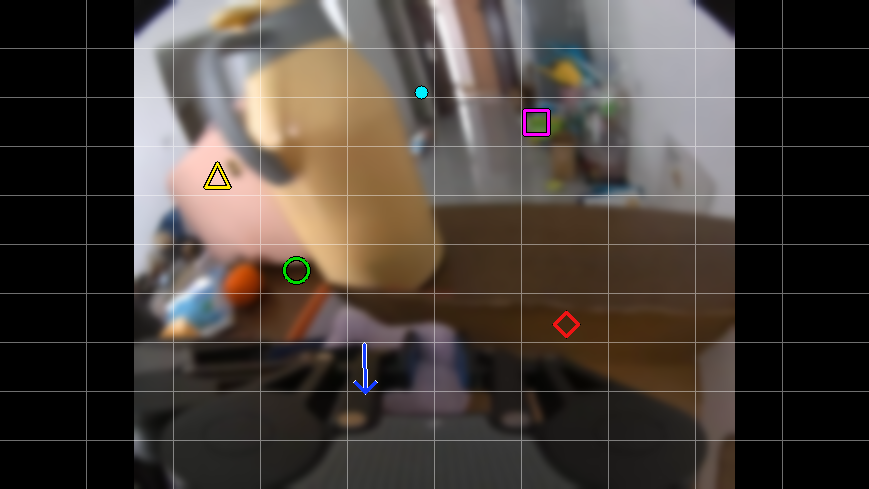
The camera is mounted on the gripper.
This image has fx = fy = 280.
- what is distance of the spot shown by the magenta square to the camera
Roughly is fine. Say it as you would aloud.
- Two hundred four centimetres
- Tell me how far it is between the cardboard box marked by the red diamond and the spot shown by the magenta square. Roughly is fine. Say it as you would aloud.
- Two hundred forty centimetres
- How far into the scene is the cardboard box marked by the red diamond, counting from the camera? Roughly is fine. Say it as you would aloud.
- Seventeen centimetres
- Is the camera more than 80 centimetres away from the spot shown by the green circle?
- No
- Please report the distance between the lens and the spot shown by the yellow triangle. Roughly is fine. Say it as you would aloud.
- Twenty-five centimetres
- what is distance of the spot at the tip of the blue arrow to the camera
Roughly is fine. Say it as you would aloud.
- Seven centimetres
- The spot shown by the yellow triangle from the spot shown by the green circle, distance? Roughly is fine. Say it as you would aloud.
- Nineteen centimetres
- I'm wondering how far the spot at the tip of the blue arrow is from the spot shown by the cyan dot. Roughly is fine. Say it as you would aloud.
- Three hundred seventy-nine centimetres
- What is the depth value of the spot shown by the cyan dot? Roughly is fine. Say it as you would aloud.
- Three hundred eight centimetres
